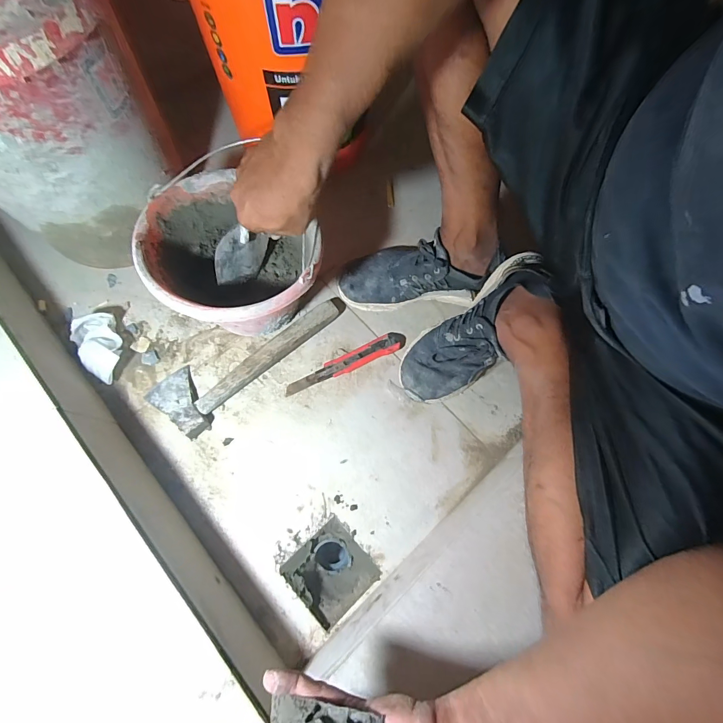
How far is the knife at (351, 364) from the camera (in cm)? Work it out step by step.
Edge pixels: (286, 389), (405, 336)
Physical size across the view: about 21.7 cm
Size in the image = sqrt((405 - 286)^2 + (389 - 336)^2) = 130 px
Focal length: about 360 px
Distance from the camera = focal length * physical size / size in the image = 360 * 21.7 / 130 = 60.1 cm
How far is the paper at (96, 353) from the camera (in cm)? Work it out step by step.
Edge pixels: (86, 314), (110, 384)
Physical size across the view: about 11.7 cm
Size in the image = sqrt((110 - 86)^2 + (384 - 314)^2) = 74 px
Distance from the camera = focal length * physical size / size in the image = 360 * 11.7 / 74 = 56.9 cm
